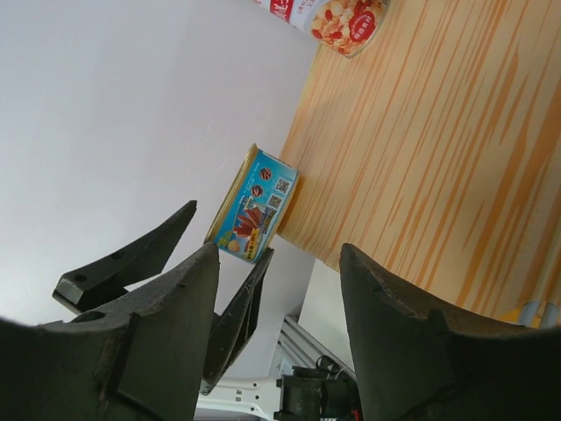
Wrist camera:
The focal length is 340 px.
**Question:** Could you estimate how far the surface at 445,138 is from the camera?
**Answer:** The surface at 445,138 sits about 7.0 inches away.

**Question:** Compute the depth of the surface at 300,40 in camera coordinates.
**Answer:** Around 33.6 inches.

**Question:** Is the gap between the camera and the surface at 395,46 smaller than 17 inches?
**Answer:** yes

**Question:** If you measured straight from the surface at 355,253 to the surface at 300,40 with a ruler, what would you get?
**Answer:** About 33.4 inches apart.

